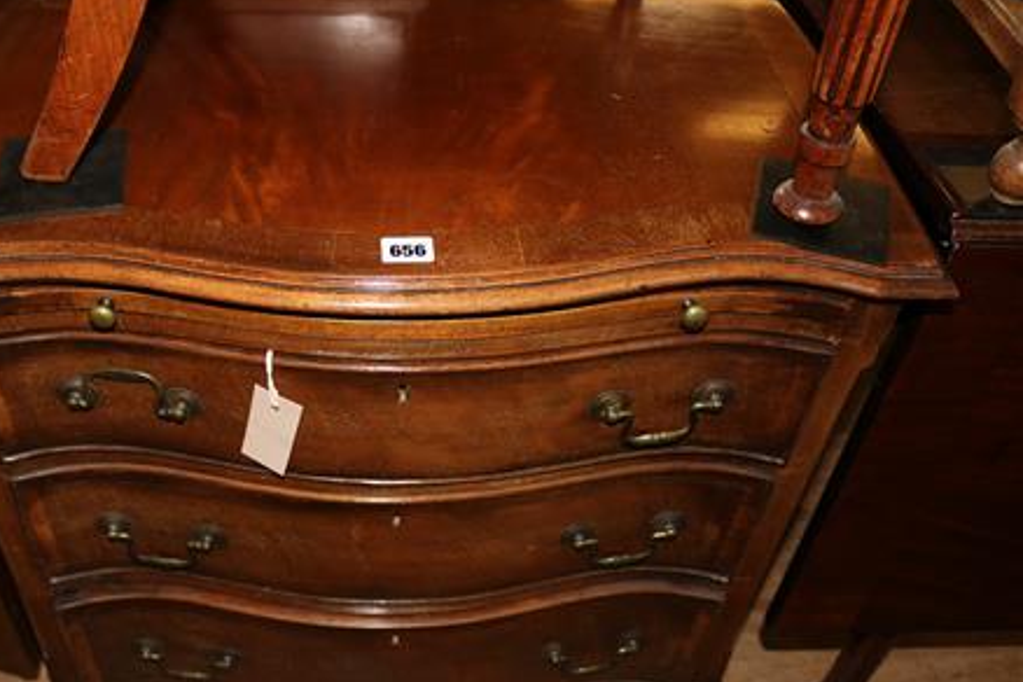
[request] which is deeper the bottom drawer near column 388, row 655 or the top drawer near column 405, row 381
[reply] the bottom drawer
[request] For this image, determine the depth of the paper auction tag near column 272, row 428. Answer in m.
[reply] 1.396 m
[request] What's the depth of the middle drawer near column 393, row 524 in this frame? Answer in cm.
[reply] 148.7 cm
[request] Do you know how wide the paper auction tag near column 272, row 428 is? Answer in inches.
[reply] 1.4 in
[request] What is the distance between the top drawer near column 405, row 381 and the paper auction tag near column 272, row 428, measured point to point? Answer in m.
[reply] 0.112 m
